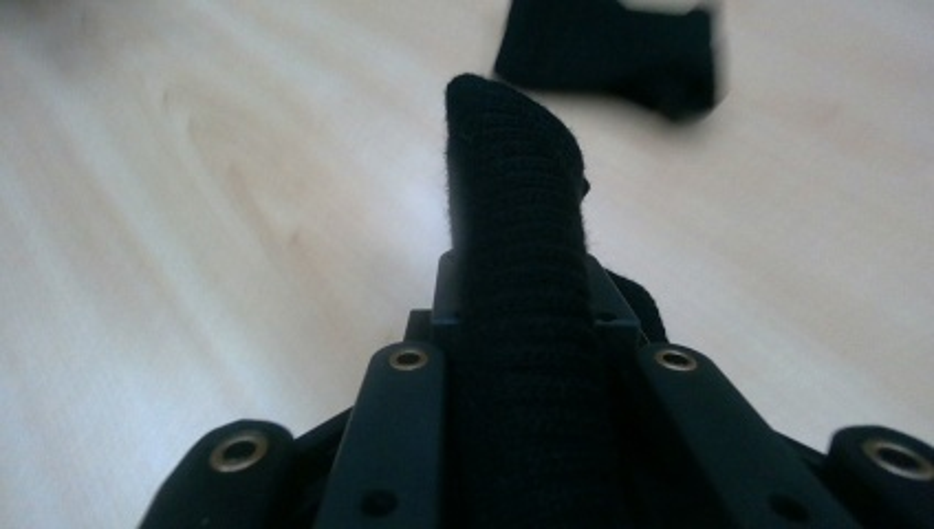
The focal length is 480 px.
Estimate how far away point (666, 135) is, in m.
0.217
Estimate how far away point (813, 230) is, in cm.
18.9
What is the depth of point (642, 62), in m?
0.209
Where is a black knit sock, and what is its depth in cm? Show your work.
Pixel: (582, 45)
Edges: (502, 45), (713, 68)
Span in pixels = sqrt((713 - 502)^2 + (68 - 45)^2) = 212 px
Physical span: about 9.4 cm
Depth = focal length * physical span / span in pixels = 480 * 9.4 / 212 = 21.3 cm
